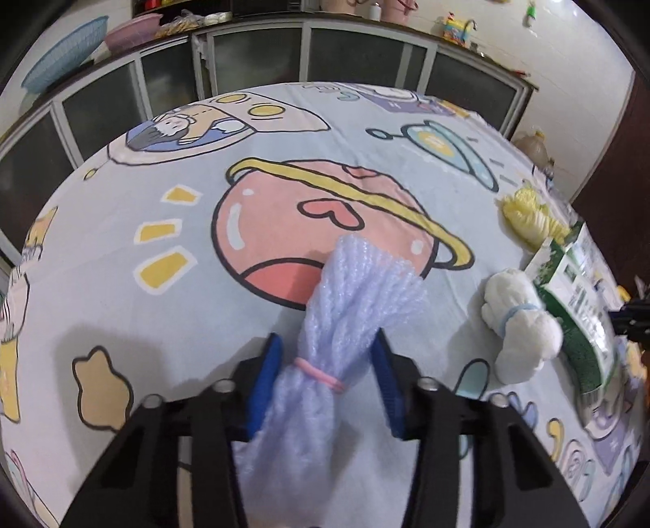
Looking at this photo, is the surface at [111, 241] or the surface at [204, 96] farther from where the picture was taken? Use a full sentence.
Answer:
Between the surface at [111, 241] and the surface at [204, 96], the one lying at greater depth is the surface at [204, 96].
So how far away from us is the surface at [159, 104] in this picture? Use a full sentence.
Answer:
In camera coordinates, the surface at [159, 104] has a depth of 88.7 cm.
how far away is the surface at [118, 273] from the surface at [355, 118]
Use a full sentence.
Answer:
In the real scene, the surface at [355, 118] and the surface at [118, 273] are separated by 30.5 cm, point to point.
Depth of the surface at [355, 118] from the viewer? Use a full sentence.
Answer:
The range from the camera to the surface at [355, 118] is 27.1 cm.
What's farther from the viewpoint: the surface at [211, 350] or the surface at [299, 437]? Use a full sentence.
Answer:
Of the surface at [211, 350] and the surface at [299, 437], the more distant from the viewpoint is the surface at [211, 350].
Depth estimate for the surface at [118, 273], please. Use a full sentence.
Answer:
In camera coordinates, the surface at [118, 273] has a depth of 12.5 cm.
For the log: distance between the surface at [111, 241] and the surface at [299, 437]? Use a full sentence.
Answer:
The vector from the surface at [111, 241] to the surface at [299, 437] has a length of 18.5 cm.
